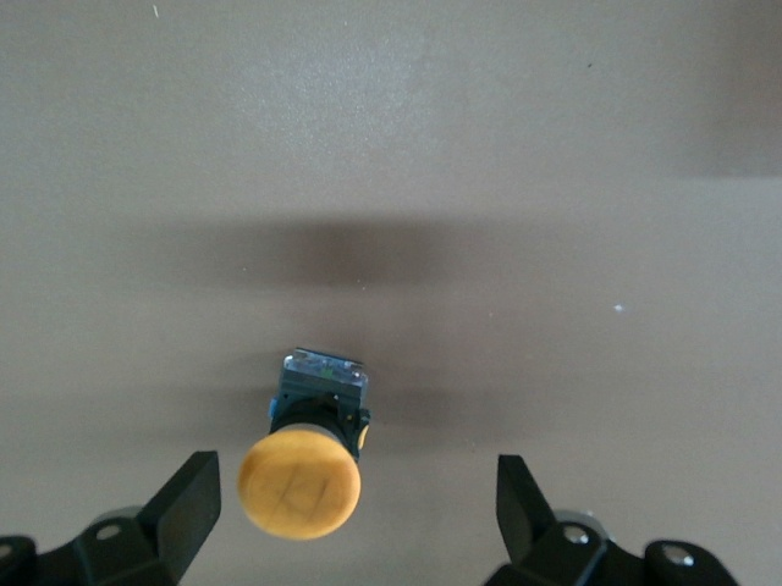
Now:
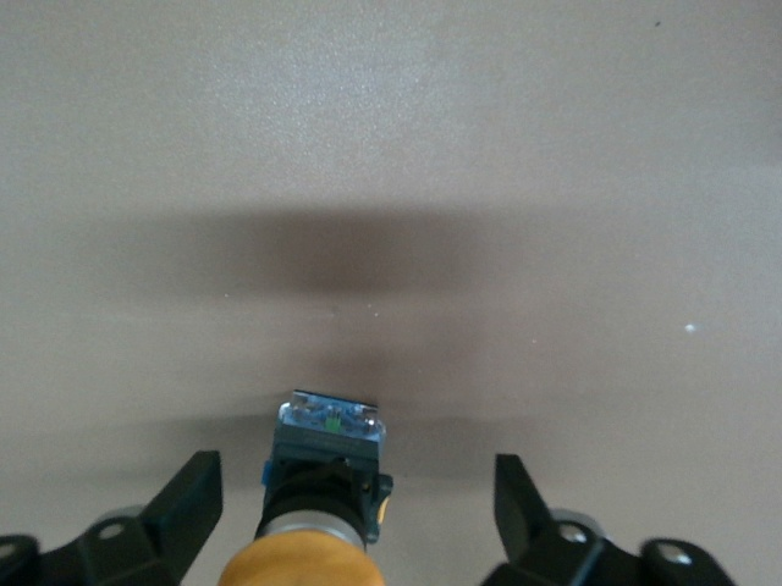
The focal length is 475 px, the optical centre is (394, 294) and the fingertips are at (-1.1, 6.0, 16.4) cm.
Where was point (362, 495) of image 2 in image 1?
[347, 424]
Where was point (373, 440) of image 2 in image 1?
[357, 385]
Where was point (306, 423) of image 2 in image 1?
[305, 370]
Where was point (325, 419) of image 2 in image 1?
[320, 369]
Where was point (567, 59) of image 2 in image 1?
[518, 90]
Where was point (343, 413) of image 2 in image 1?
[335, 366]
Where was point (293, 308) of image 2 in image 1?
[293, 289]
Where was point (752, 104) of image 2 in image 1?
[667, 130]
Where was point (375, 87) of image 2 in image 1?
[367, 108]
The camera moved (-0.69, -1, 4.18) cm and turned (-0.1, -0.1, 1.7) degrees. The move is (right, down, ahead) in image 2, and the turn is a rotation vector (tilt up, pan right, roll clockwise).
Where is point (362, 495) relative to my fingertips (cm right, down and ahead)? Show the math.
Same point in image 1: (347, 424)
Lens distortion: small
Corrected for the turn = (347, 424) rotated by (0.1, 0.1, -1.7) degrees = (352, 424)
Disparity in y = 424 - 495 = -71 px
Pixels from centre = 424 - 294 = 130 px
Depth = (focal length * move down - pixels from centre * move ahead) / disparity = (475 * (-1) - 130 * 4.18) / (-71) = (-475 - 543.4) / (-71) = -1018.4 / (-71) = 14.3 cm
Right of the camera = (x - centre x) * depth / focal length = (362 - 394) * 14.3 / 475 = -1.0 cm
Down from the camera = (y - centre y) * depth / focal length = (495 - 294) * 14.3 / 475 = 6.1 cm
Offset = (right, down, depth) - fingertips = (-1.0, 6.1, 14.3) - (-1.1, 6.0, 16.4) = (0.1, 0.1, -2.1) cm
Between the fingers? yes
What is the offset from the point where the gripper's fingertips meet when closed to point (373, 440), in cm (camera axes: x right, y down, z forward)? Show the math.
Same point in image 1: (357, 385)
Lens distortion: small
Corrected for the turn = (357, 385) rotated by (0.1, 0.1, -1.7) degrees = (361, 385)
Disparity in y = 385 - 440 = -55 px
Pixels from centre = 385 - 294 = 91 px
Depth = (focal length * move down - pixels from centre * move ahead) / disparity = (475 * (-1) - 91 * 4.18) / (-55) = (-475 - 380.38) / (-55) = -855.38 / (-55) = 15.6 cm
Right of the camera = (x - centre x) * depth / focal length = (373 - 394) * 15.6 / 475 = -0.7 cm
Down from the camera = (y - centre y) * depth / focal length = (440 - 294) * 15.6 / 475 = 4.8 cm
Offset = (right, down, depth) - fingertips = (-0.7, 4.8, 15.6) - (-1.1, 6.0, 16.4) = (0.4, -1.2, -0.8) cm
Between the fingers? maybe
